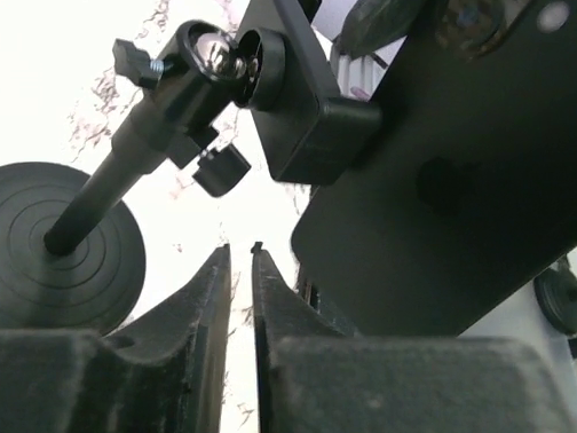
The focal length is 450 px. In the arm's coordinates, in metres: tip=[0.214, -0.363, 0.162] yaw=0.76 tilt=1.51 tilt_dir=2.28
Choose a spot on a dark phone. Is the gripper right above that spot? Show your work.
Dark phone: pixel (492, 166)
Where the gripper would land: (89, 362)
Offset right in the image: about 0.031 m
Offset up in the image: about 0.006 m
Image right, in the arm's axes = (cos(yaw), sin(yaw)) = (cos(0.76), sin(0.76)) = (0.725, 0.689)
Image up, in the arm's axes = (-sin(yaw), cos(yaw)) = (-0.689, 0.725)
Move = offset right * image right + offset up * image up = 0.031 * (0.725, 0.689) + 0.006 * (-0.689, 0.725) = (0.018, 0.026) m
Target = tip + move = (0.214, -0.363) + (0.018, 0.026) = (0.232, -0.337) m
Distance to move = sqrt(0.018^2 + 0.026^2) = 0.032 m
Lined up (within 0.02 m)? 0.032 >= 0.02, so no
